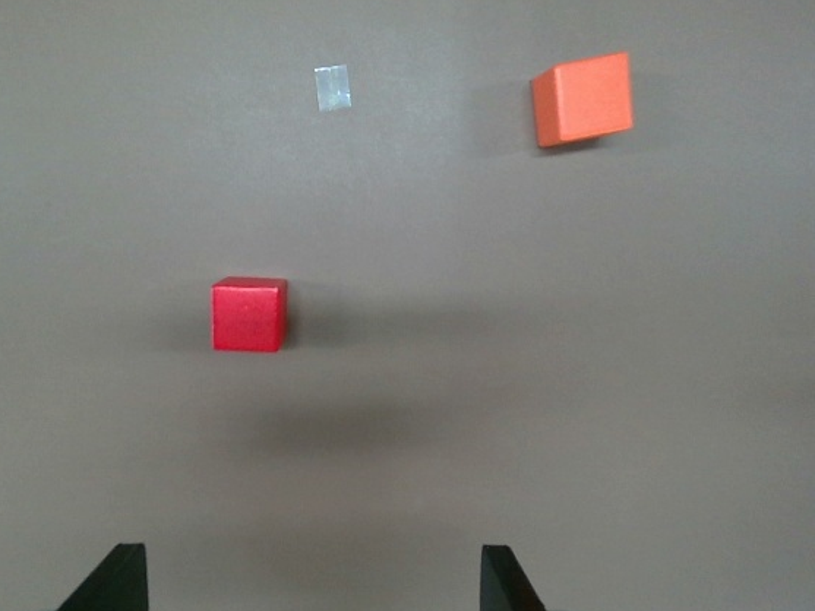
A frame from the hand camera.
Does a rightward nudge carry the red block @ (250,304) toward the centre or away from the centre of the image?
toward the centre

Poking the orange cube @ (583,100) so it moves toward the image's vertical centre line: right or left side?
right

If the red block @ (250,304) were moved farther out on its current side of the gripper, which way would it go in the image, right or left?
left

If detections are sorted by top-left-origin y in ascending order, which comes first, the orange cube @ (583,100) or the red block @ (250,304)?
the orange cube

